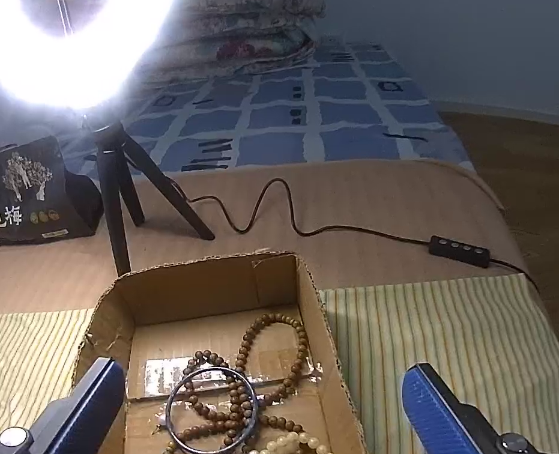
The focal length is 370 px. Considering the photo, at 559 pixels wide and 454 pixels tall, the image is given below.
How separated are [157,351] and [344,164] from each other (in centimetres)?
36.8

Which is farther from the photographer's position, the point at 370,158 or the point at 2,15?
the point at 370,158

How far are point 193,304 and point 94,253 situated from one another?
20.2cm

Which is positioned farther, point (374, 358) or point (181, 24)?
point (181, 24)

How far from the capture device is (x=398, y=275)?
0.352 metres

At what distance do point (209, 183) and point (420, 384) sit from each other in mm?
461

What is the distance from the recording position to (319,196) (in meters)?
0.472

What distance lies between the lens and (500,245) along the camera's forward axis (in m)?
0.375

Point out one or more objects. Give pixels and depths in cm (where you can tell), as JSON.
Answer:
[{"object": "shallow cardboard box", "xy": [112, 320], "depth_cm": 28.2}, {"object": "black tripod", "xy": [114, 203], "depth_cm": 34.2}, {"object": "black printed bag", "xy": [22, 195], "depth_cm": 42.3}, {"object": "dark blue bangle", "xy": [211, 417]}]

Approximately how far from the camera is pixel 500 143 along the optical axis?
4.240 feet

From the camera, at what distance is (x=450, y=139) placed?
600 millimetres

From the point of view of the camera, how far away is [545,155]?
3.956 ft

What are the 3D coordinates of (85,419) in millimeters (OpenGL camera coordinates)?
(-49, -48, -75)

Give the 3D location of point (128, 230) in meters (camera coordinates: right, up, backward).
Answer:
(-0.200, -0.002, -0.463)

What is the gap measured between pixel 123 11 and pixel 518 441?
0.987 feet

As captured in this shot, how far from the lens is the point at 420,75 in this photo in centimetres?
144.0

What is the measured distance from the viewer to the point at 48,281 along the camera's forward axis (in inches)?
15.54

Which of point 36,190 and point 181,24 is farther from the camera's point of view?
point 181,24
